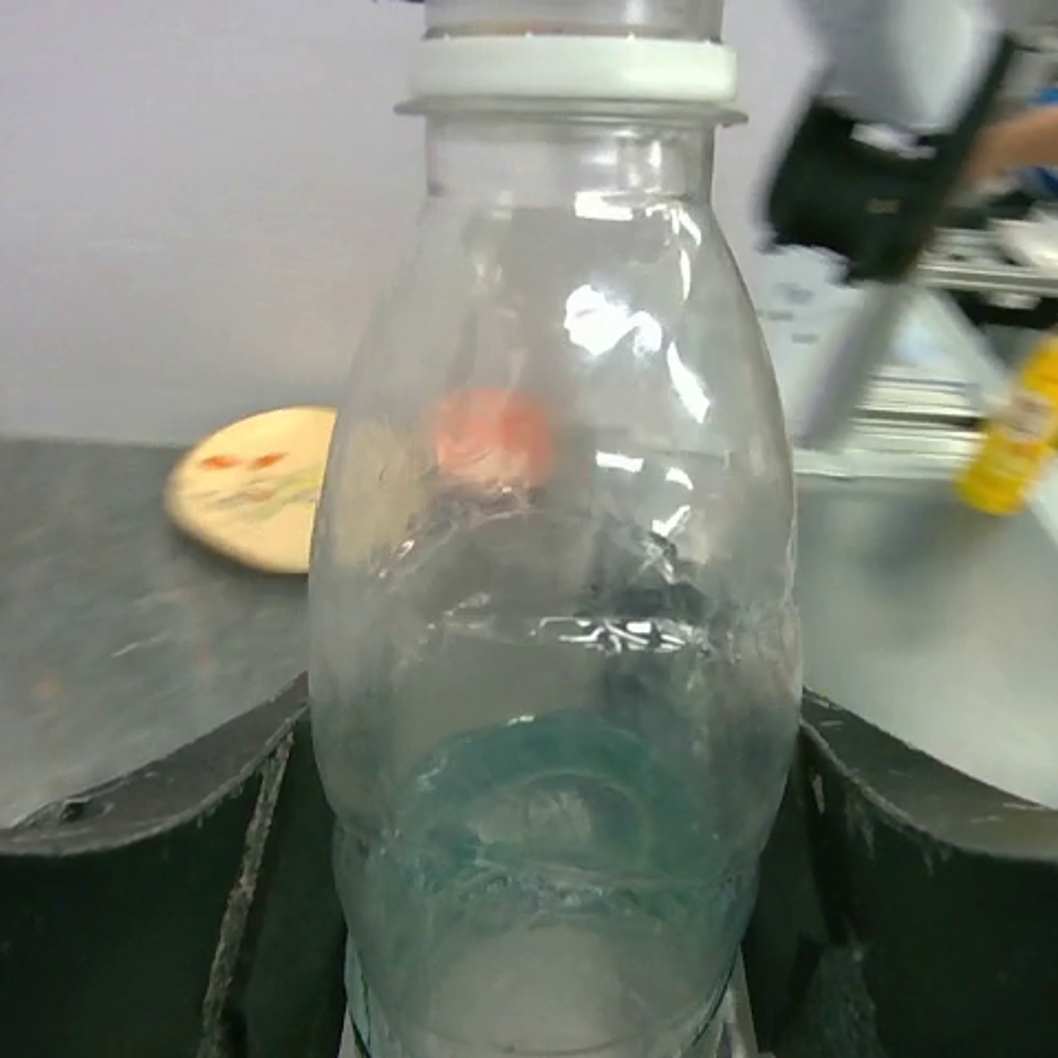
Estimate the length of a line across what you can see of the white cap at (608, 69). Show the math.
True span ≈ 2.9 cm
Edge pixels: (413, 64), (737, 73)
Apparent span = sqrt((737 - 413)^2 + (73 - 64)^2) = 324 px
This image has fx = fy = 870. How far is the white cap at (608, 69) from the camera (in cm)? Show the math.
Depth = focal length * true span / apparent span = 870 * 2.9 / 324 = 7.8 cm
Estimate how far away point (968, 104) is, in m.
0.429
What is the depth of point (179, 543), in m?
0.692
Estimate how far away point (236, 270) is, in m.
0.725
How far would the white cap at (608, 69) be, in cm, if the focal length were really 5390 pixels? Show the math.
Depth = focal length * true span / apparent span = 5390 * 2.9 / 324 = 48.2 cm
